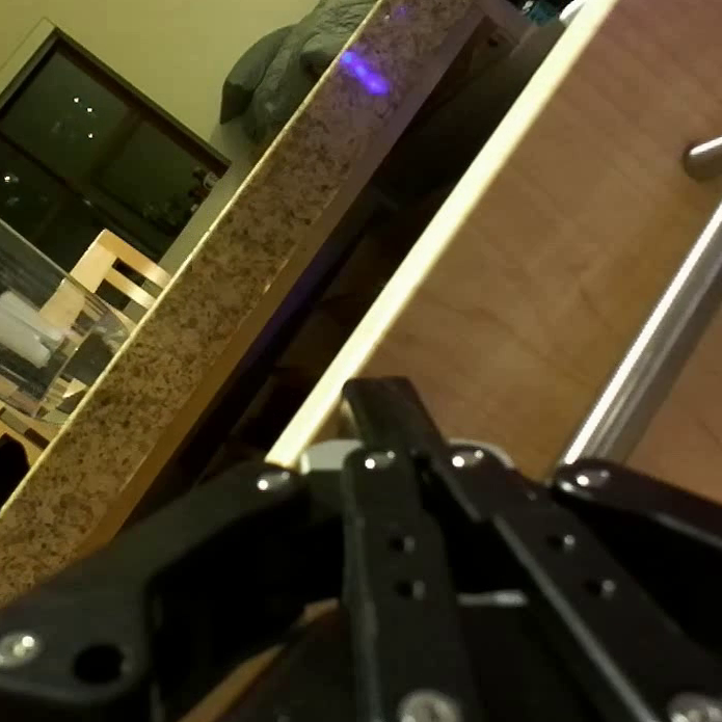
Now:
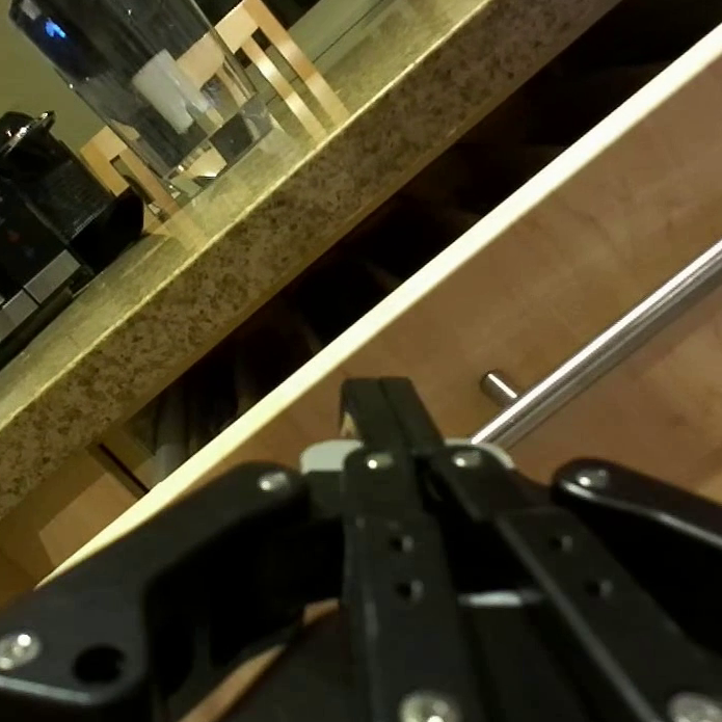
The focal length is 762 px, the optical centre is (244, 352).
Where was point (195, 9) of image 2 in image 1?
[31, 249]
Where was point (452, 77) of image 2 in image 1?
[250, 235]
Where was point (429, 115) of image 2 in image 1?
[238, 277]
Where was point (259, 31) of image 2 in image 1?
[119, 261]
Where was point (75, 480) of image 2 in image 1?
out of view
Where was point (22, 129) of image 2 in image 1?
out of view
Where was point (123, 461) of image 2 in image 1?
out of view
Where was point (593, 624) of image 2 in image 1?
on the gripper
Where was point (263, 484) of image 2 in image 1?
on the gripper
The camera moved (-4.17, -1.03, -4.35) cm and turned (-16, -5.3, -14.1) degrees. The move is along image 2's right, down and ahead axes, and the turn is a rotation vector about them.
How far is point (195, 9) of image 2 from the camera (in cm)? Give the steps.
Same point in image 1: (31, 249)
Lens distortion: small
Corrected for the turn = (31, 249) rotated by (16, 5.3, 14.1) degrees = (150, -21)
Disparity in x = 150 − 195 = -45 px
Pixels from centre = 150 − 244 = -94 px
Depth = (focal length × move right − pixels from centre × move ahead) / disparity = (762 × (-4.17) − (-94) × (-4.35)) / (-45) = (-3177.54 − 408.9) / (-45) = -3586.44 / (-45) = 79.7 cm
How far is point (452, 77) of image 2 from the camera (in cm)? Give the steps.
Same point in image 1: (250, 235)
Lens distortion: small
Corrected for the turn = (250, 235) rotated by (16, 5.3, 14.1) degrees = (383, 16)
Disparity in x = 383 − 452 = -69 px
Pixels from centre = 383 − 244 = 139 px
Depth = (focal length × move right − pixels from centre × move ahead) / disparity = (762 × (-4.17) − 139 × (-4.35)) / (-69) = (-3177.54 − (-604.65)) / (-69) = -2572.89 / (-69) = 37.3 cm
